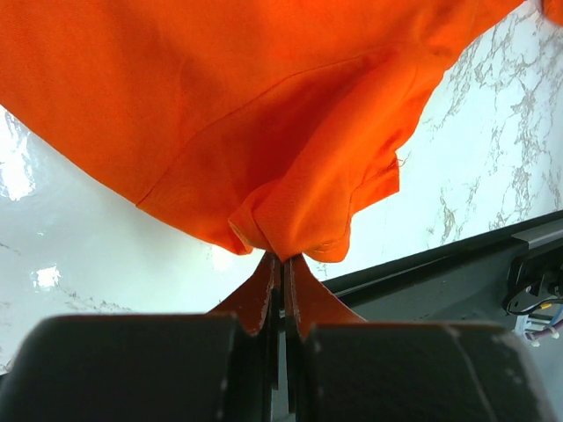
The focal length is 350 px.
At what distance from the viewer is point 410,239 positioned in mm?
270

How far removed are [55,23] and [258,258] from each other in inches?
5.70

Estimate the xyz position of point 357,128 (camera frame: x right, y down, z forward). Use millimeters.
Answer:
(36, -42, 174)

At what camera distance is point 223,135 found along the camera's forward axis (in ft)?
0.569

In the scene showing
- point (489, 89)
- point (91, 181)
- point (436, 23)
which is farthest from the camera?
point (489, 89)

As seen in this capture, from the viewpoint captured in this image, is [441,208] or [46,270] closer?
[46,270]

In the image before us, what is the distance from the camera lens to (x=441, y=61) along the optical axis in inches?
8.25

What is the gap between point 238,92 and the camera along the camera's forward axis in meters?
0.170

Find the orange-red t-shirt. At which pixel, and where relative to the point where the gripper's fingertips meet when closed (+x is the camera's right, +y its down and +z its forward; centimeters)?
(221, 105), offset (-3.0, -7.1, 2.0)

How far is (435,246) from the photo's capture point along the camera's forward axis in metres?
0.288

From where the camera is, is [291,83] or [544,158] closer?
[291,83]

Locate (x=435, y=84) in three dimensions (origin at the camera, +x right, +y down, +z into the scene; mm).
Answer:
(91, -79, 211)

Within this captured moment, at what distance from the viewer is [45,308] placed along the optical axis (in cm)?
16.0

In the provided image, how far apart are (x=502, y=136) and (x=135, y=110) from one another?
0.283m

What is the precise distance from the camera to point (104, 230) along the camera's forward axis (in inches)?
6.38

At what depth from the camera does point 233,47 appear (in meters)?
0.161

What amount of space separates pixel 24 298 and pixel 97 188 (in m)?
0.060

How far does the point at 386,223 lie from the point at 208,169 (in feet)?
0.457
